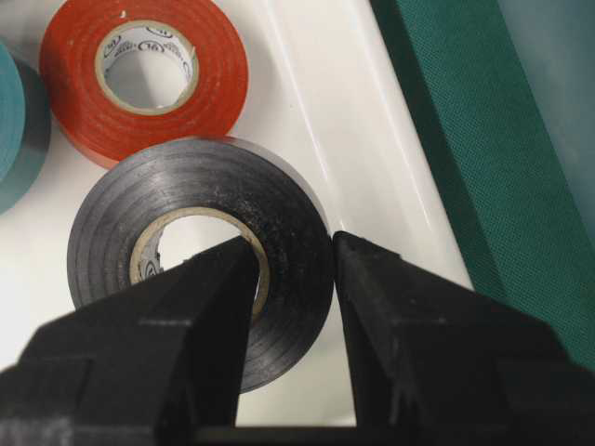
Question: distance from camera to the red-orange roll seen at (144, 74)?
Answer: Approximately 22.3cm.

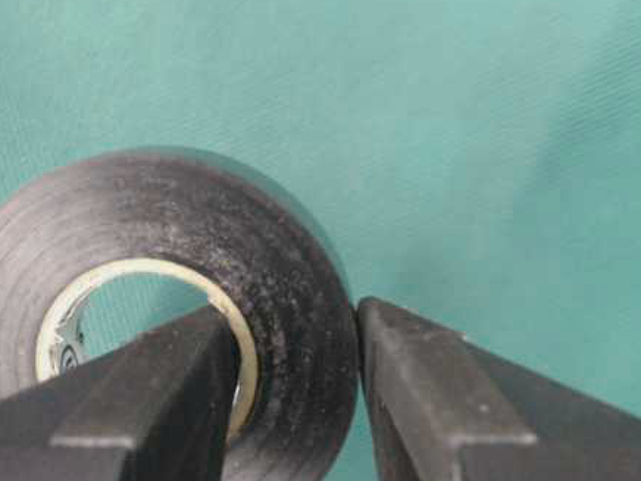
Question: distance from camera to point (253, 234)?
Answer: Approximately 15.5cm.

